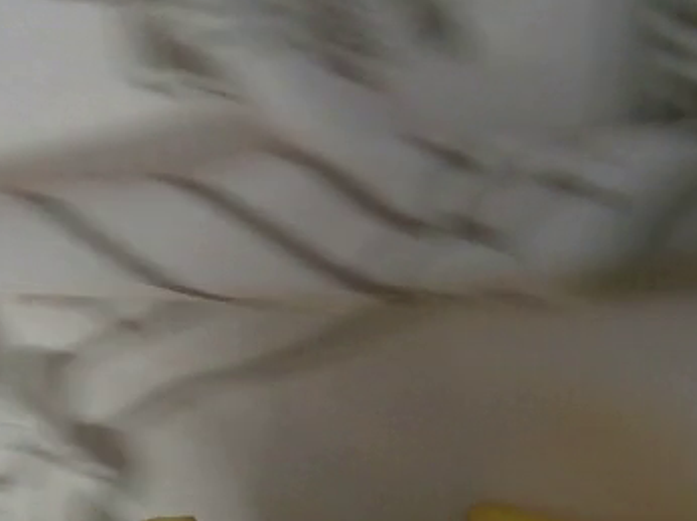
The image puts the spot at pixel 428,242 at a depth of 0.09 m.
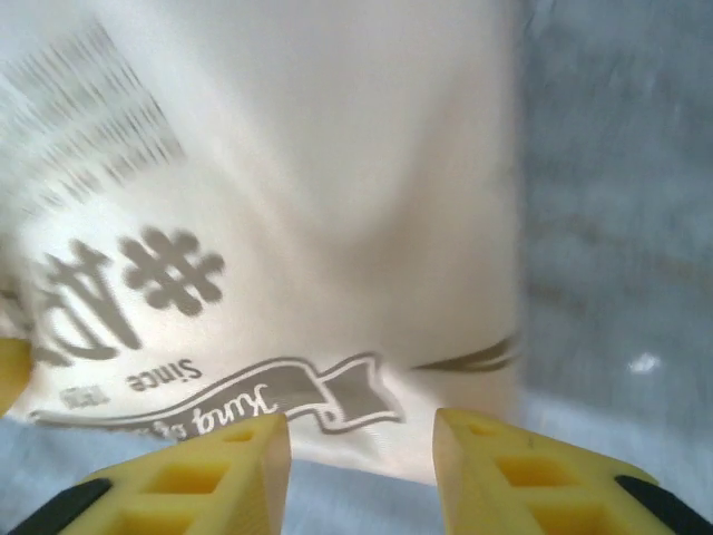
The image puts the spot at pixel 373,448 at a depth of 0.12 m.
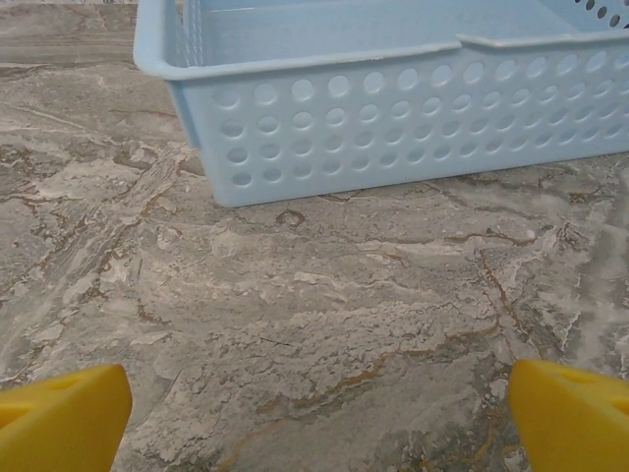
The image puts the spot at pixel 539,301 at a depth of 0.17 m.
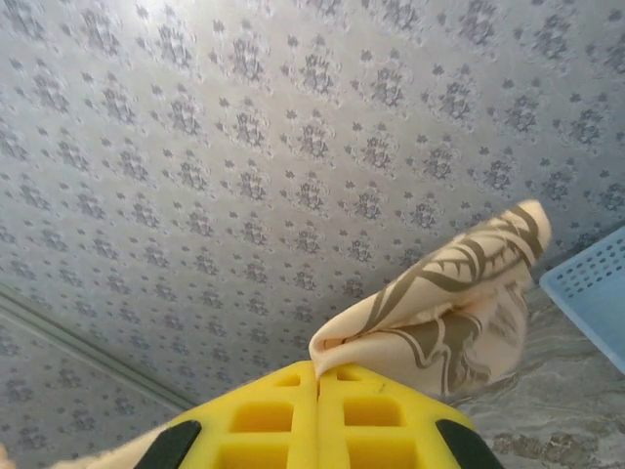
The image puts the spot at pixel 44,370 at a depth of 0.73 m.
